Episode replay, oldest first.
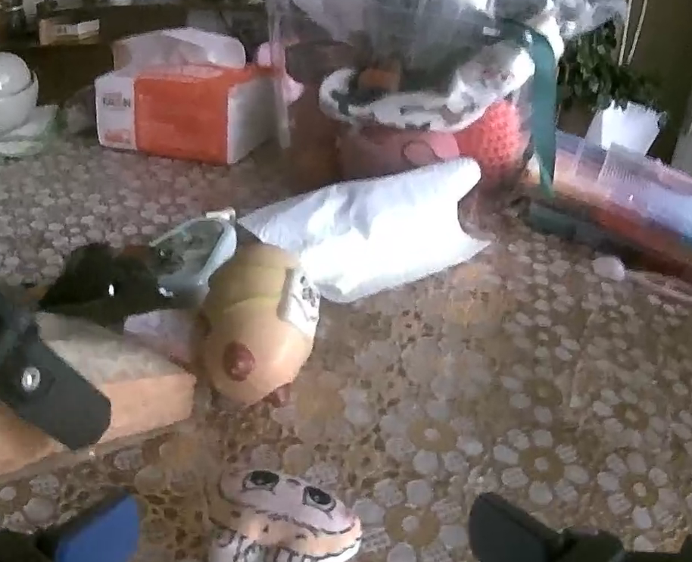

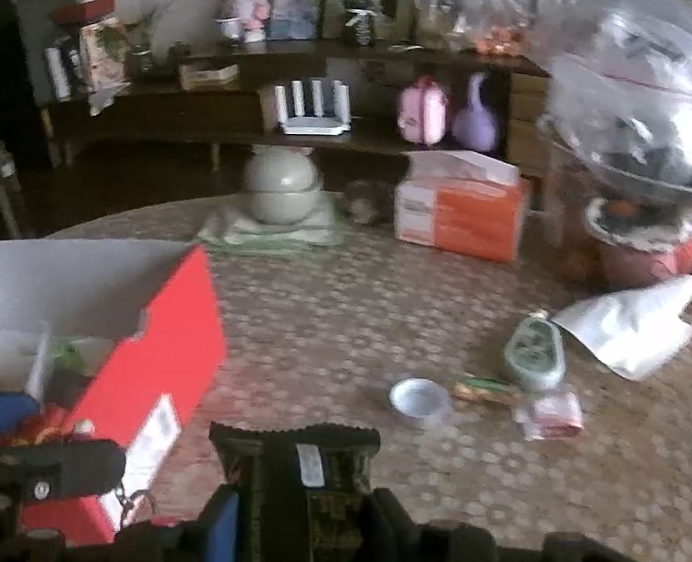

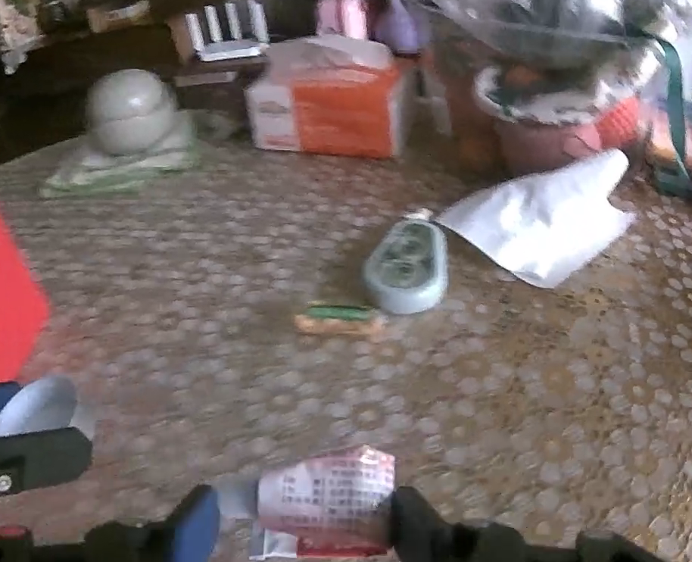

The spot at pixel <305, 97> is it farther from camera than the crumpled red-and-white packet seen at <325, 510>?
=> yes
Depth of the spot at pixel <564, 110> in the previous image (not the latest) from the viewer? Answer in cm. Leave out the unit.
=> 49.0
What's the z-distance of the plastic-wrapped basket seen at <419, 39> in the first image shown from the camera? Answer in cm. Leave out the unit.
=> 32.4
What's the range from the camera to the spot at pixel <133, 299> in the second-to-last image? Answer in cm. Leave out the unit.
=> 45.3
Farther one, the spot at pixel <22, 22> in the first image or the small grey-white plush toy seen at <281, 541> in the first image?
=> spot at pixel <22, 22> in the first image
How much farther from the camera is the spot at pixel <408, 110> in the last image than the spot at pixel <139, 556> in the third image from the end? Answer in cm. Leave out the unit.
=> 32.9
